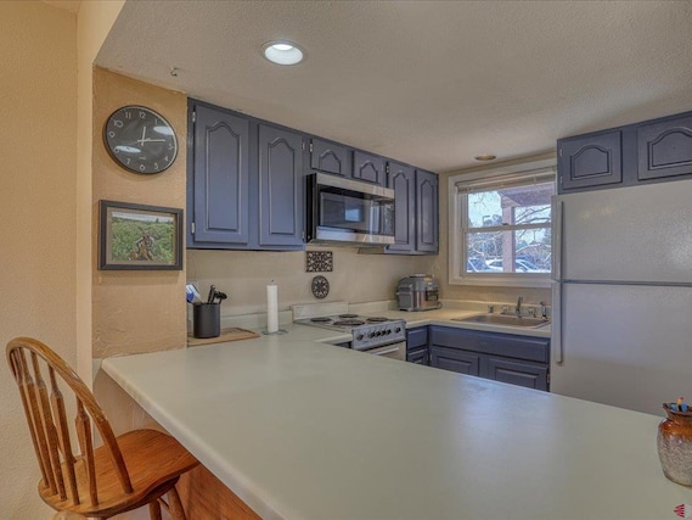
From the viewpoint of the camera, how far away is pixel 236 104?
2.11 meters

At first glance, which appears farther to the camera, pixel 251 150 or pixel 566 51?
pixel 251 150

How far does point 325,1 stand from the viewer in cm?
128

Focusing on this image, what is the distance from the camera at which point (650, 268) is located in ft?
6.47

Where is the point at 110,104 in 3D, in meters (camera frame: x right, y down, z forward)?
(-1.01, -0.67, 1.74)

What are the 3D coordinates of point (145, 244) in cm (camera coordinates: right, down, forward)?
(-90, -7, 182)

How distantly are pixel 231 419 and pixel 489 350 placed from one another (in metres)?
2.08

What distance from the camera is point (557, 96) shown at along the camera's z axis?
1948mm

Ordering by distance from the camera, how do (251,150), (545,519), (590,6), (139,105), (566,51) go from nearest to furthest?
(545,519)
(590,6)
(566,51)
(139,105)
(251,150)

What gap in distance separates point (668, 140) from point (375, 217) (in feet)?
5.94

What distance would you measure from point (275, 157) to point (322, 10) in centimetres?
115

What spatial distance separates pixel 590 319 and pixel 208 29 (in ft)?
7.56

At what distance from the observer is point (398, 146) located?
285cm

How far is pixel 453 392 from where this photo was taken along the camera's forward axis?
1.22m

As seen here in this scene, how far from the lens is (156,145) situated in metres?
1.86

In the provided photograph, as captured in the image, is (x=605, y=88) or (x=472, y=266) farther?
(x=472, y=266)

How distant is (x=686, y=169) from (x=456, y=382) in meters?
1.89

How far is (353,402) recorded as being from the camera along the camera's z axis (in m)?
1.16

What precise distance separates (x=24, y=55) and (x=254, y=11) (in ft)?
3.93

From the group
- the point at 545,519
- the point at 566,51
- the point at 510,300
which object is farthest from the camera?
the point at 510,300

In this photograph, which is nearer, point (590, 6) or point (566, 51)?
point (590, 6)

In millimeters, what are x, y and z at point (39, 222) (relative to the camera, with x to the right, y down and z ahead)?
(-1375, -170, 1844)

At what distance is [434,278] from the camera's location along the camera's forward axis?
362 cm
